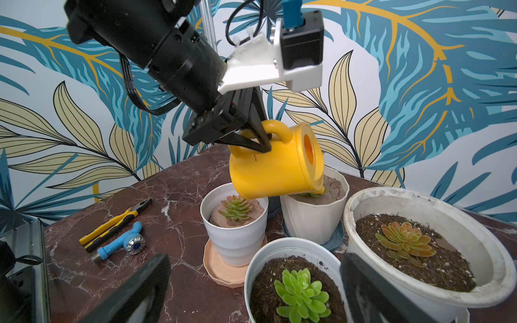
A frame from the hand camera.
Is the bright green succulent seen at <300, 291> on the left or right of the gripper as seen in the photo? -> Right
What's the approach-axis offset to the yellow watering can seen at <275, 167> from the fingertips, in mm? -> 148 mm
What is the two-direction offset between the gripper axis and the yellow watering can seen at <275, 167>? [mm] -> Right: 26 mm, down: 30 mm
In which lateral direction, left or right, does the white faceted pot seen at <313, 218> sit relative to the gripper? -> Right
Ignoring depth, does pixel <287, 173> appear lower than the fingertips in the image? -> No
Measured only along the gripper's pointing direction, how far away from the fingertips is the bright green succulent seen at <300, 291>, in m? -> 0.062 m
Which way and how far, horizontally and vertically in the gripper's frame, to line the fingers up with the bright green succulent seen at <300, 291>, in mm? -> Right: 53 mm, down: 133 mm
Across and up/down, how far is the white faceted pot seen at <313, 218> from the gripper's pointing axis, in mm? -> Right: 105 mm, down: 149 mm
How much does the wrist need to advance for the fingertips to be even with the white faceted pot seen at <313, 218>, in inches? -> 7.4 in
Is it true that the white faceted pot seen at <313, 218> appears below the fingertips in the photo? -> No
